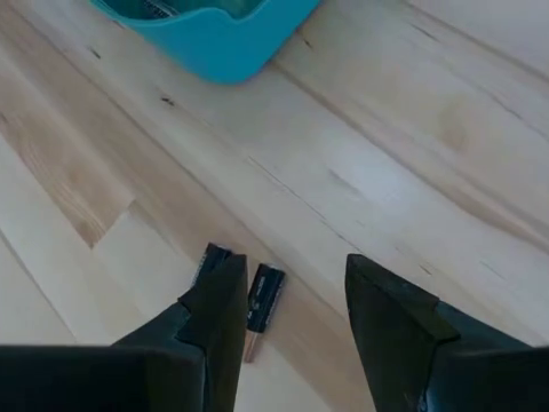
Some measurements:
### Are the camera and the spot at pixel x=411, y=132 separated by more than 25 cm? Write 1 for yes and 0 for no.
0

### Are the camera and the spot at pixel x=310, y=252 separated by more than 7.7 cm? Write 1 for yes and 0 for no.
1

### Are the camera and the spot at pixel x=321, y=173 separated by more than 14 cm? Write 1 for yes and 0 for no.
1

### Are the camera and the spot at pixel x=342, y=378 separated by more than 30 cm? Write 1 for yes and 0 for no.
0

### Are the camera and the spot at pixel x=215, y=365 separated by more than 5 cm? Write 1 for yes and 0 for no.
1

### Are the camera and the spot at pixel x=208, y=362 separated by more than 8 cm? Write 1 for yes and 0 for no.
0

